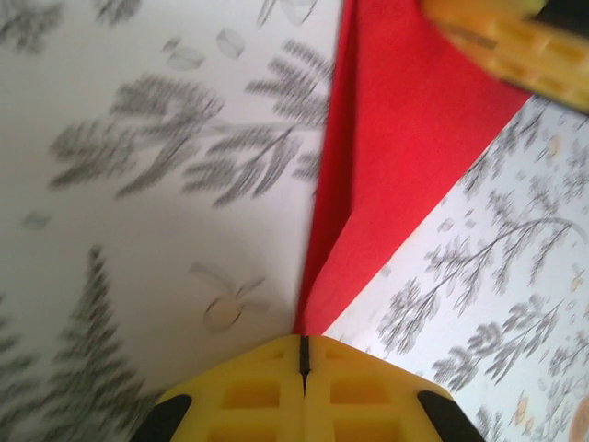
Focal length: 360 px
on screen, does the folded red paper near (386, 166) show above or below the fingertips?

above

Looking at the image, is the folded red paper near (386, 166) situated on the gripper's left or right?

right

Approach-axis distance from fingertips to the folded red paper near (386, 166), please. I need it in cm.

3.1

